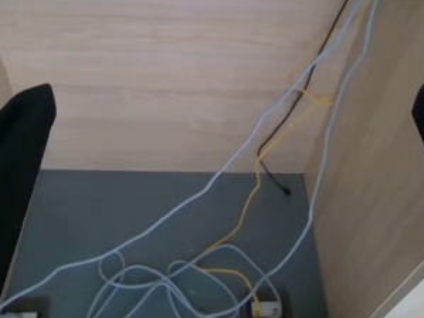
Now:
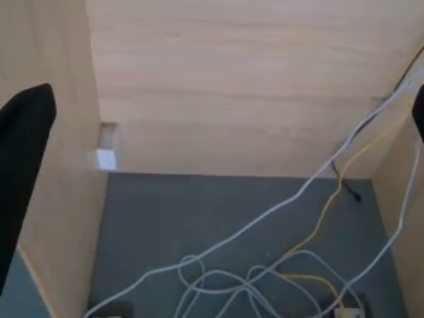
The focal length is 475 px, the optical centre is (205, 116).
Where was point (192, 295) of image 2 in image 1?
[109, 290]
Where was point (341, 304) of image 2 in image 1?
[254, 298]
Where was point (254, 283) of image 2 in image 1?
[173, 277]
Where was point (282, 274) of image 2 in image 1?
[202, 268]
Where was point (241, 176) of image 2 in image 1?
[171, 172]
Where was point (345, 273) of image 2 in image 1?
[264, 266]
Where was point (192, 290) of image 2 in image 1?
[109, 285]
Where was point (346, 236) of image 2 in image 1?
[272, 230]
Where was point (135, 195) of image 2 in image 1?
[63, 191]
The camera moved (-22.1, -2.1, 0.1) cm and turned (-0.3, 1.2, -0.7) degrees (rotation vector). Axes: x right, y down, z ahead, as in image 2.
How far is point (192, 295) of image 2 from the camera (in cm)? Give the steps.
Match in image 1: (109, 290)
Lens distortion: small
Without the rotation = (109, 290) rotated by (0.3, -1.2, 0.7) degrees = (97, 287)
Parallax in x = 97 − 192 = -95 px
Pixels from centre = 97 − 205 = -108 px
Depth = (focal length × move right − pixels from centre × move ahead) / parallax = (475 × (-22.1) − (-108) × 0.1) / (-95) = (-10497.5 − (-10.8)) / (-95) = -10486.7 / (-95) = 110.4 cm
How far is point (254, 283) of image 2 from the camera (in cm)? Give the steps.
Match in image 1: (173, 277)
Lens distortion: small
Without the rotation = (173, 277) rotated by (0.3, -1.2, 0.7) degrees = (161, 274)
Parallax in x = 161 − 254 = -93 px
Pixels from centre = 161 − 205 = -44 px
Depth = (focal length × move right − pixels from centre × move ahead) / parallax = (475 × (-22.1) − (-44) × 0.1) / (-93) = (-10497.5 − (-4.4)) / (-93) = -10493.1 / (-93) = 112.8 cm
